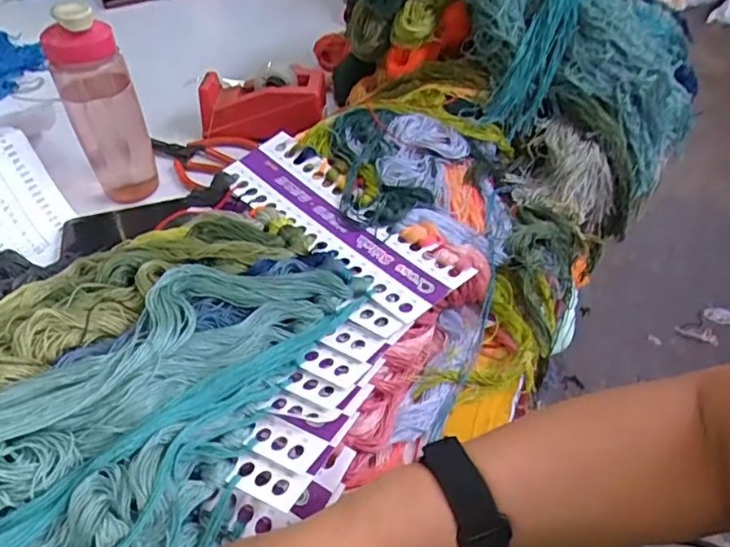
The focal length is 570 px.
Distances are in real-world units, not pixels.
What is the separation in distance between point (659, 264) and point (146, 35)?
1.206 metres

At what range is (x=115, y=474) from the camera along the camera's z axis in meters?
0.315

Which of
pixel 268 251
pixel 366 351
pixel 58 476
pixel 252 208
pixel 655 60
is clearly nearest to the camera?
pixel 58 476

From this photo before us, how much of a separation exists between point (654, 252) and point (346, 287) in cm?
115.9

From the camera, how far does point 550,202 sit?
1.951 feet

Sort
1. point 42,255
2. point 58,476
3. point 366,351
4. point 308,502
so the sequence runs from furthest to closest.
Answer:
point 42,255 > point 366,351 > point 308,502 > point 58,476

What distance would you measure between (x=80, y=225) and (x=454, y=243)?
15.29 inches

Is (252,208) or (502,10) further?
(502,10)

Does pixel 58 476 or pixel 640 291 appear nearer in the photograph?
pixel 58 476

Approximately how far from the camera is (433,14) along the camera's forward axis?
0.644m

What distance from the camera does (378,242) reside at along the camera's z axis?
1.575 feet

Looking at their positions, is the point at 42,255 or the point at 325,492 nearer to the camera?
the point at 325,492

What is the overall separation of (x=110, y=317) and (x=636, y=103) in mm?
550

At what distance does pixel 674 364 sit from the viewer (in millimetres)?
1301

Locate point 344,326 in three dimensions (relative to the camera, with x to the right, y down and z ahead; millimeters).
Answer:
(-15, 39, 419)

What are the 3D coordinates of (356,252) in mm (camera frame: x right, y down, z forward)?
(-7, -17, 469)

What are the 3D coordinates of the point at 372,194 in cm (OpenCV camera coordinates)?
(0.6, -7.0, 51.0)

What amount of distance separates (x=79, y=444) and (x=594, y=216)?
0.526 m

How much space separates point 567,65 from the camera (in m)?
0.613

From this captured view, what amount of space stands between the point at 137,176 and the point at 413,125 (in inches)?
11.77

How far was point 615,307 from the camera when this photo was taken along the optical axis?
1320 mm

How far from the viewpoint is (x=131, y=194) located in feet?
2.105

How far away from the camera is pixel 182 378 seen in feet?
1.200
